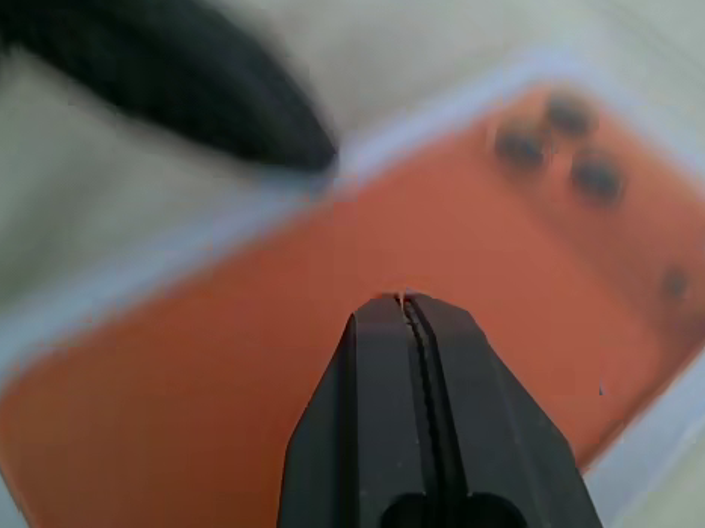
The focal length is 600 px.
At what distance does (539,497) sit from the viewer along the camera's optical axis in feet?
0.19

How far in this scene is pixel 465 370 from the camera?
71 mm

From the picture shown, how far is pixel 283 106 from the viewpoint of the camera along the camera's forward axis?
4.84 inches

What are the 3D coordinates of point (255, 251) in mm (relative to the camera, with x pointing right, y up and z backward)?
(-18, 2, -113)

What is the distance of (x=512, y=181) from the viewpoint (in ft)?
0.47

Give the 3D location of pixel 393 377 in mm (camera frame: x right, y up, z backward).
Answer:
(5, -13, -70)

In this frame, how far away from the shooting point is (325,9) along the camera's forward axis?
20.7 centimetres

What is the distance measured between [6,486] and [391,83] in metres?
0.15

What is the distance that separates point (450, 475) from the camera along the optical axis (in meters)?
0.06

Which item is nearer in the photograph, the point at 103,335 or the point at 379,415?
the point at 379,415

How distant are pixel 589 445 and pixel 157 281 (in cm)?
9.0

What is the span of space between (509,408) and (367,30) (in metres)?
0.17

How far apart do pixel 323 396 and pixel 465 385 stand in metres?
0.02

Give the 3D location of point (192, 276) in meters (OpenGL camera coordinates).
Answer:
(-0.029, -0.002, -0.108)

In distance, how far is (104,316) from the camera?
0.10m

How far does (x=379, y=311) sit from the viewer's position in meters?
0.08

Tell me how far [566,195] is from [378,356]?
4.06 inches

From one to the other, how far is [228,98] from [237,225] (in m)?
0.03

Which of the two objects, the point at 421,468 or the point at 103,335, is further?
the point at 103,335

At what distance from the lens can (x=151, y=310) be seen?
0.335ft
